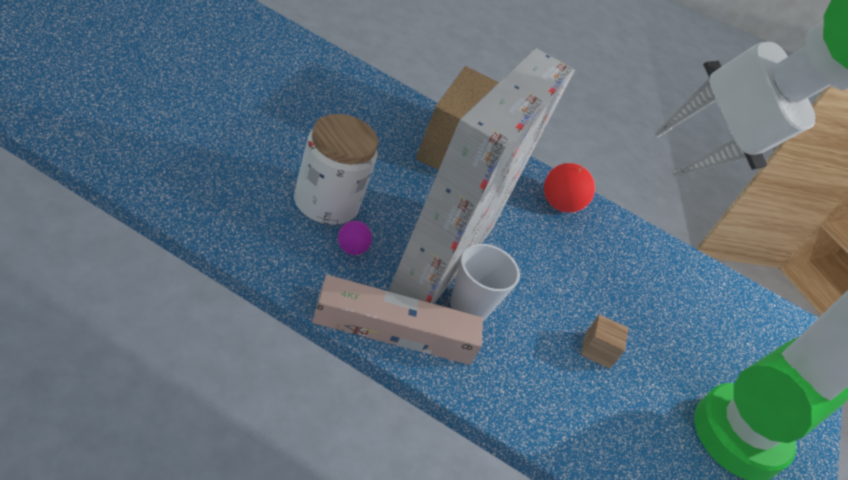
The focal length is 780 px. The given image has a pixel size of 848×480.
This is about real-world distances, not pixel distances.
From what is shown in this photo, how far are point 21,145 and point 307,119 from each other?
1.241 feet

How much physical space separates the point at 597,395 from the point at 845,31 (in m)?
0.480

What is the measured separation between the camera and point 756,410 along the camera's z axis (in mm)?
876

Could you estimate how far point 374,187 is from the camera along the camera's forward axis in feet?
3.551

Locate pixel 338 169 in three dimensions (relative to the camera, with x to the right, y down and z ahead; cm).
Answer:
(-10.3, -8.5, 93.3)

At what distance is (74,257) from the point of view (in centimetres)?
176.1

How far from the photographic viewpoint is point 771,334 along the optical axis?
1.121m

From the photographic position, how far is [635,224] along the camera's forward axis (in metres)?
1.204

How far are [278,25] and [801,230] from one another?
1.835 meters

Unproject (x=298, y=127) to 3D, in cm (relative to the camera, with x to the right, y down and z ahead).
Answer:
(-18.1, -16.2, 112.2)

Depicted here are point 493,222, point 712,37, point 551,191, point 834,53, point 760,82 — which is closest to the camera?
point 834,53

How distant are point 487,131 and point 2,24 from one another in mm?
749

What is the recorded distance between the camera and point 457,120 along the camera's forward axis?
3.561ft

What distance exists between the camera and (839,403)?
0.868m

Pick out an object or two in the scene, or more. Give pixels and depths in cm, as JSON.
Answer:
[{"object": "box", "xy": [479, 174], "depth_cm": 79.0}, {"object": "cup", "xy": [487, 273], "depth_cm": 97.6}]

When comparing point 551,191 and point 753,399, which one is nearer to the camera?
point 753,399

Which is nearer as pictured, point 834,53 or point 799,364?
point 834,53

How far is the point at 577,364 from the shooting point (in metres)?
0.970
